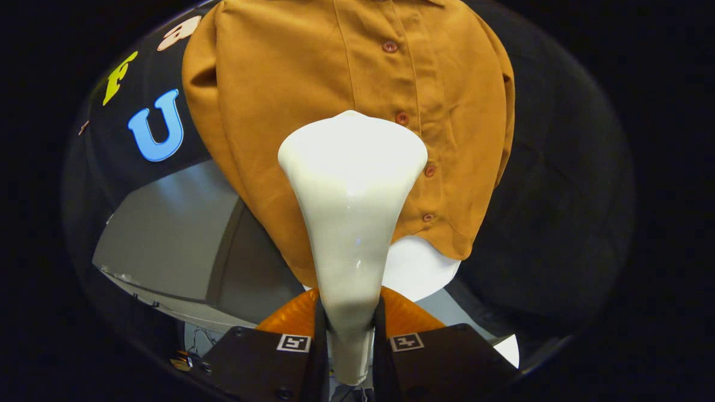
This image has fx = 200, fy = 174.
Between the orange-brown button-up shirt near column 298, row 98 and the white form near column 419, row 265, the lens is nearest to the orange-brown button-up shirt.
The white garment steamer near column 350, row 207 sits 4.0 in from the camera.
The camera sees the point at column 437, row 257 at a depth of 13.3 in.
